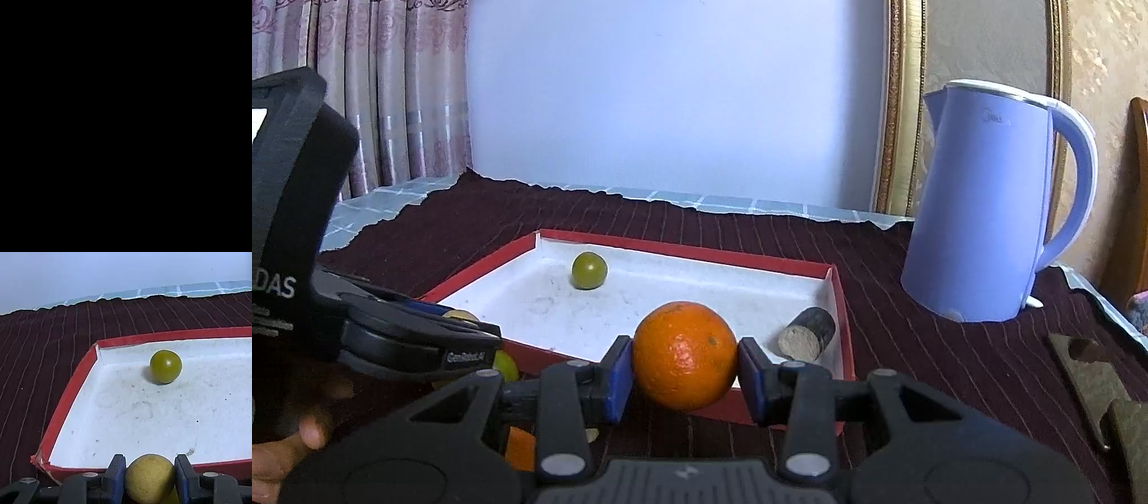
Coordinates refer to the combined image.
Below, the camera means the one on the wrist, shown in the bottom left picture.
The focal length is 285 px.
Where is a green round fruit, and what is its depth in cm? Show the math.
Position in the image: (165, 366)
Edges: (165, 349), (165, 384)
Span in the image = 384 − 349 = 35 px
True span ≈ 3.6 cm
Distance = focal length × true span / span in the image = 285 × 3.6 / 35 = 29.3 cm
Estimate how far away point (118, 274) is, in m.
0.85
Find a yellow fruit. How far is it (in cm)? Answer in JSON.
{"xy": [149, 478], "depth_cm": 12.9}
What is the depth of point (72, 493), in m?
0.09
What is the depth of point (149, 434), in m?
0.24
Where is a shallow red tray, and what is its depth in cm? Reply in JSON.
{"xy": [61, 414], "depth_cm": 24.0}
